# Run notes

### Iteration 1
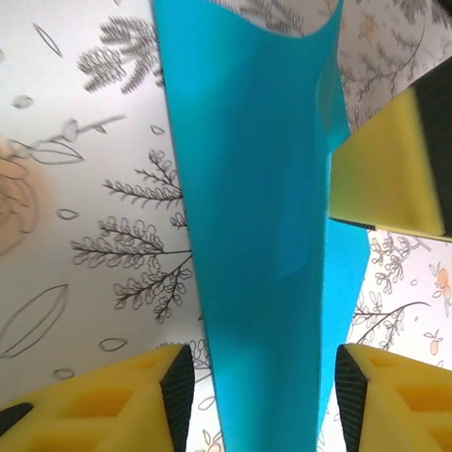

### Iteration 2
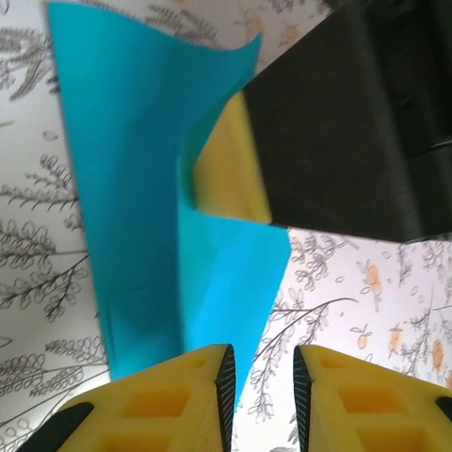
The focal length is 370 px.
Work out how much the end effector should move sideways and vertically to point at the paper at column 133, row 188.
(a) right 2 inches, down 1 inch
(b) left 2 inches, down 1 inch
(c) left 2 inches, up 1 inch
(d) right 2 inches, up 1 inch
c
